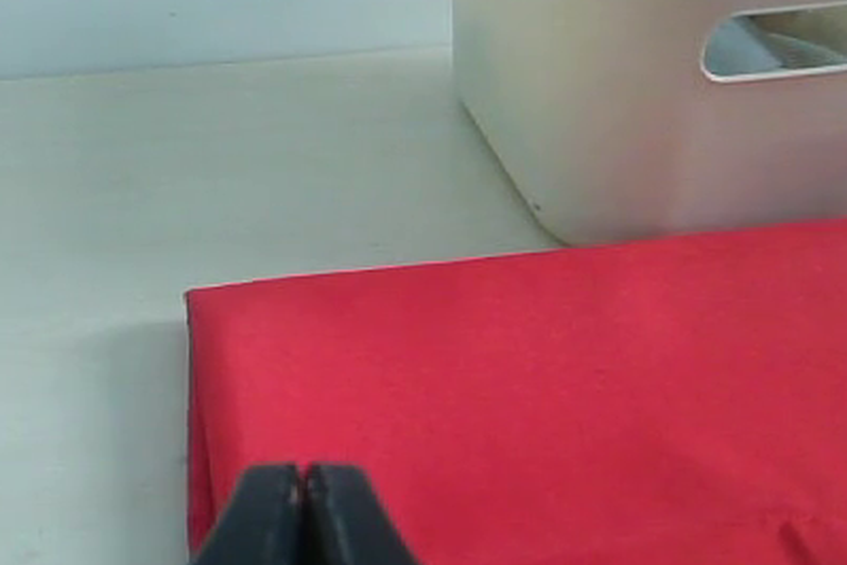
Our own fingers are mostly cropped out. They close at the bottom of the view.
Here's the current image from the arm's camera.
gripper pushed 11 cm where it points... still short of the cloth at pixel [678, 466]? Yes.
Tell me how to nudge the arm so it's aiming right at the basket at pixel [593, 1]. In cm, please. 11.1 to the right and 2.4 up
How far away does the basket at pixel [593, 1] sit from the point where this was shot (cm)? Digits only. 40.4
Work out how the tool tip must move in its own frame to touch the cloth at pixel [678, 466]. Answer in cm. 12.6 to the right, 11.7 down and 20.7 forward
